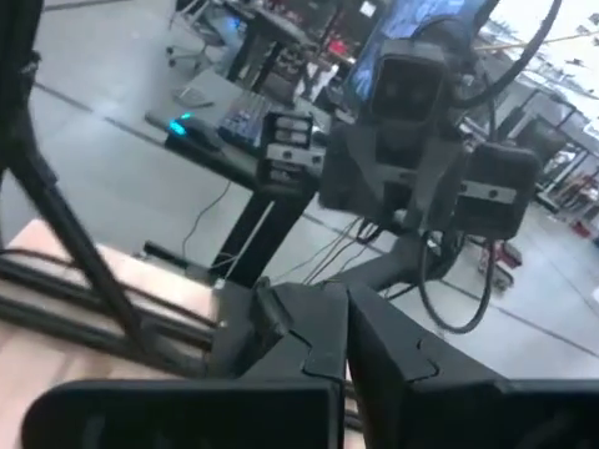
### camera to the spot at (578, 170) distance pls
479.9 centimeters

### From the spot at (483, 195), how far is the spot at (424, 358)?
23.8 centimeters

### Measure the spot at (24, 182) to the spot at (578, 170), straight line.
575.6 centimeters

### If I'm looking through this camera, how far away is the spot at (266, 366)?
6.3 centimeters

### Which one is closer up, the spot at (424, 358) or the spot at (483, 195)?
the spot at (424, 358)

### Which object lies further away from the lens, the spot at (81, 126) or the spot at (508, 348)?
the spot at (508, 348)

